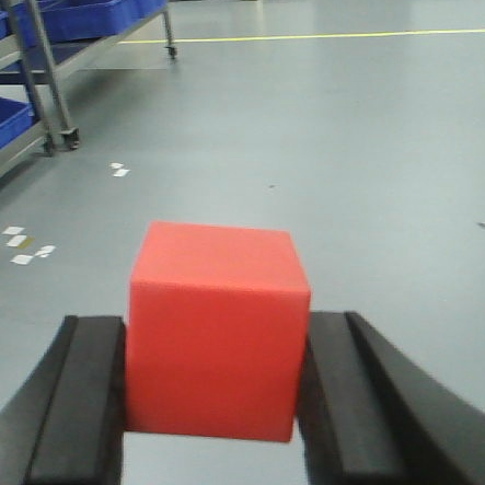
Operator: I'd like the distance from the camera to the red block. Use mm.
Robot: 104 millimetres
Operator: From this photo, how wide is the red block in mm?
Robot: 35 millimetres
